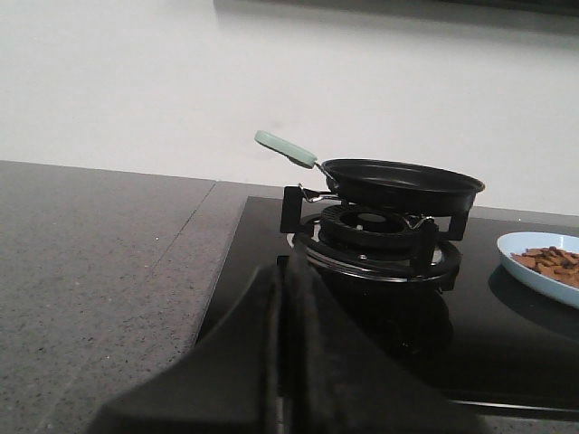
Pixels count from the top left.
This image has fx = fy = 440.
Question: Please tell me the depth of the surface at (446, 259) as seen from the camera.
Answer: Approximately 457 millimeters

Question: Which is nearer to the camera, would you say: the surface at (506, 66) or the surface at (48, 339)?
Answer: The surface at (48, 339)

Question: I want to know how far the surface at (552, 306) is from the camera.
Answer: Approximately 397 millimeters

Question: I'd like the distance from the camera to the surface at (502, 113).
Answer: Approximately 721 millimeters

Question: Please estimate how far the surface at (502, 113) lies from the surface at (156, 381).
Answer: Approximately 767 millimeters

